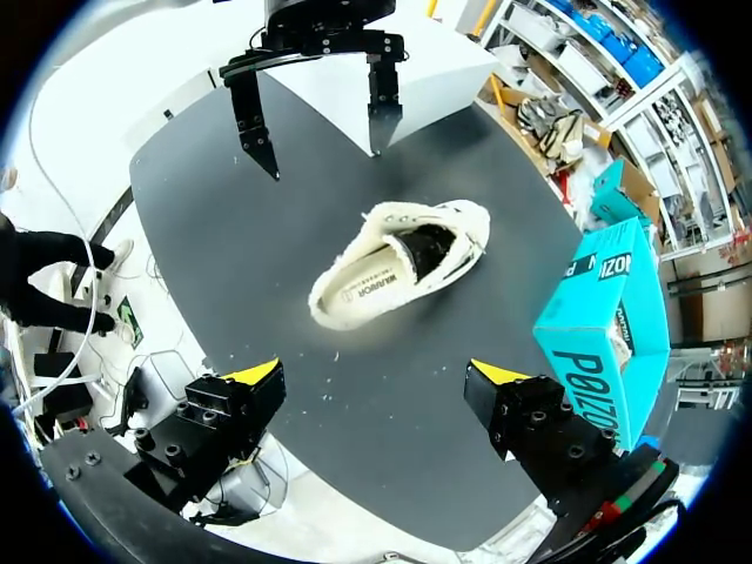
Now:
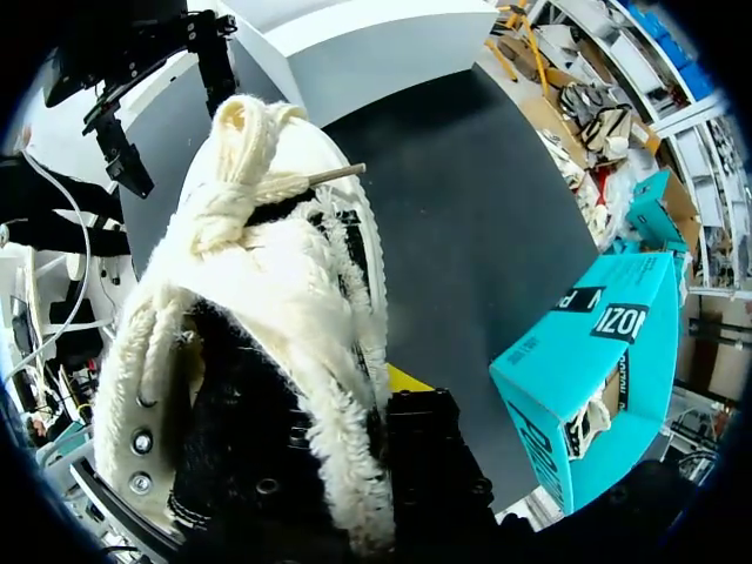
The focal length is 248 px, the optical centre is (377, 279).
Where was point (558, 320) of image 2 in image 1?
[571, 282]
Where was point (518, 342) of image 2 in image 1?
[547, 307]
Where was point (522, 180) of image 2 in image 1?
[521, 188]
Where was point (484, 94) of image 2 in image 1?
[482, 126]
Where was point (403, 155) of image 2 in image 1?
[442, 176]
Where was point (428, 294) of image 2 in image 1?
[482, 278]
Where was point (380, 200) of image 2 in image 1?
hidden
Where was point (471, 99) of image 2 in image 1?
[476, 130]
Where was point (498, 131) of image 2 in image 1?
[499, 153]
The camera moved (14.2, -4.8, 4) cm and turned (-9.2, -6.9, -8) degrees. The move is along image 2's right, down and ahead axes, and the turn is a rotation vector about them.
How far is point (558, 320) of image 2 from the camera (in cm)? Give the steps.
In image 1: (571, 282)
Lens distortion: too large to triangulate
Depth ≈ 26.1 cm
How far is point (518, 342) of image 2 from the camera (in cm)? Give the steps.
In image 1: (547, 307)
Lens distortion: too large to triangulate
Depth ≈ 28.6 cm
